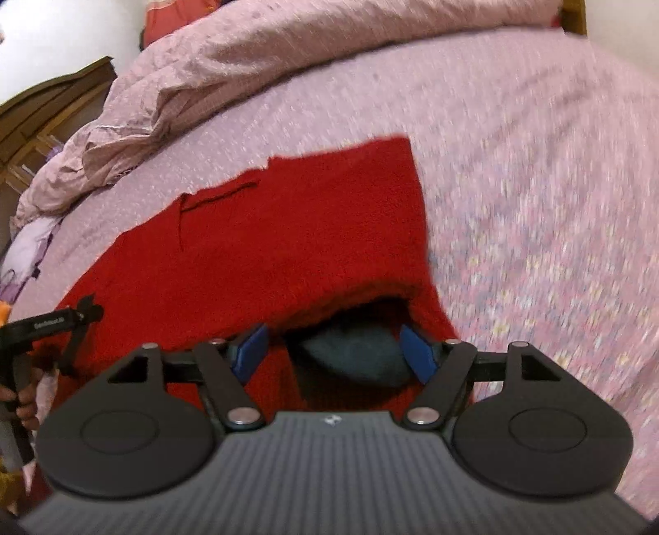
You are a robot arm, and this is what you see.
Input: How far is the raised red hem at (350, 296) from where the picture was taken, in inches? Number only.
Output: 6.0
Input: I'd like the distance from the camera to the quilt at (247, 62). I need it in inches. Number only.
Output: 21.0
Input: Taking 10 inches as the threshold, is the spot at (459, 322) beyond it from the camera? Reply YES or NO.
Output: NO
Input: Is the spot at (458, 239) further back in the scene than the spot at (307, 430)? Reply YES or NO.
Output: YES
